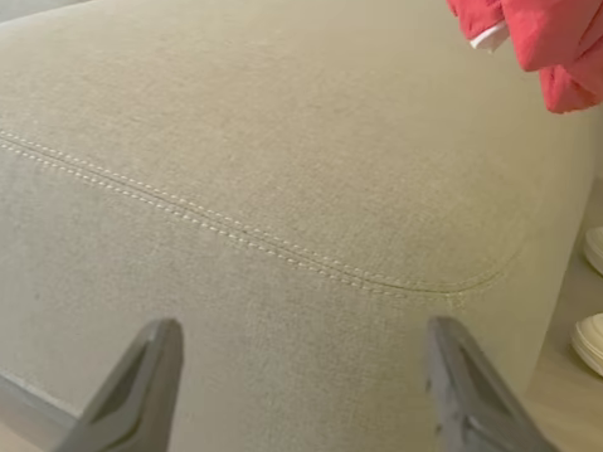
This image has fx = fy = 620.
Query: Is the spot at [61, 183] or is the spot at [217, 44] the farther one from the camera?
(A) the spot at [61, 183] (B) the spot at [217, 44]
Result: B
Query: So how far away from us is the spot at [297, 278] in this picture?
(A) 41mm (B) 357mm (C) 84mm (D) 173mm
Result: B
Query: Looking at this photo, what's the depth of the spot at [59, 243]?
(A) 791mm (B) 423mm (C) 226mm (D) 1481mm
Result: B
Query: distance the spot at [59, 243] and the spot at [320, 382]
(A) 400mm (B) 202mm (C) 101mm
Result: B
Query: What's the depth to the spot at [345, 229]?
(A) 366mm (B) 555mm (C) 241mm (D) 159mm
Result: A
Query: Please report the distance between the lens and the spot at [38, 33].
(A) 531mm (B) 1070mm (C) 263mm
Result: A
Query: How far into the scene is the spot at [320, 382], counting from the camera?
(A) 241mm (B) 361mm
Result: B
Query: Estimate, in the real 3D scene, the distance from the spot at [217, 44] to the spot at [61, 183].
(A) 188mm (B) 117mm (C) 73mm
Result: A
